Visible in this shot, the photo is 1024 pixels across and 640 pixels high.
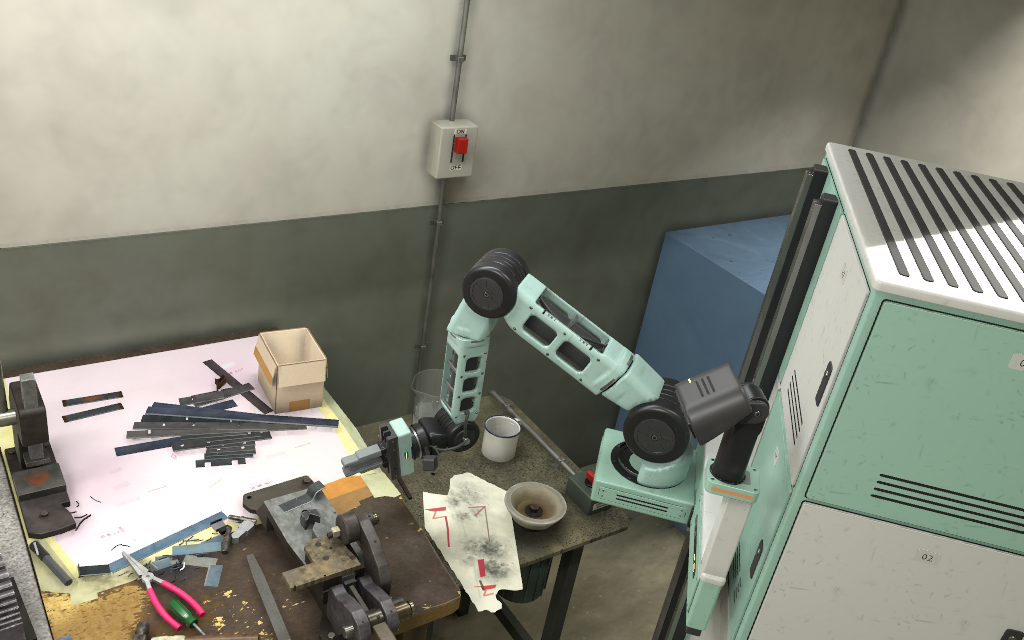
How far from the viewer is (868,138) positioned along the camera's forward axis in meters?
3.371

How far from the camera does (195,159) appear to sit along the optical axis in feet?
6.789

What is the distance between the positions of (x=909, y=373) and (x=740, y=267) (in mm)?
1858

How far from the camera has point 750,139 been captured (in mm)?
3096

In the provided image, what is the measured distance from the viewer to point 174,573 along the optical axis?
1.622 metres

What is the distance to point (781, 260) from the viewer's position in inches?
60.43

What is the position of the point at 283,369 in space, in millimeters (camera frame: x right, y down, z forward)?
(-497, 108, 2006)

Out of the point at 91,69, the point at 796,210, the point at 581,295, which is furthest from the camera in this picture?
the point at 581,295

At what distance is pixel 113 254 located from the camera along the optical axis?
2.068 m

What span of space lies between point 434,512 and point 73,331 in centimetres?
92.7

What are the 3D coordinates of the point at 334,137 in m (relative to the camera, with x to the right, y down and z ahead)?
(-0.430, -0.442, 2.234)

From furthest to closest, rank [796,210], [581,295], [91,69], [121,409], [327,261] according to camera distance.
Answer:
[581,295] → [327,261] → [121,409] → [91,69] → [796,210]

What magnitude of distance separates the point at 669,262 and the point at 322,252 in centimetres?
124.0

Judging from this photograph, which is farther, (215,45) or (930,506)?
(215,45)

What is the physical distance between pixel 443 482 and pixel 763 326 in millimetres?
849

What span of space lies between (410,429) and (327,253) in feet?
2.533

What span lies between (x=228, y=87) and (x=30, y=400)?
800 mm

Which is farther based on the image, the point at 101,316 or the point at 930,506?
the point at 101,316

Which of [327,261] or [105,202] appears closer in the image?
[105,202]

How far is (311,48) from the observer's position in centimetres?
209.2

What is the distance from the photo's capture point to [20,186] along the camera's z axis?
6.210ft

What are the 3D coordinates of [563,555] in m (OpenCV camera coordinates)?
(0.125, 0.570, 2.231)

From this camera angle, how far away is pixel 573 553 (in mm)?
2201
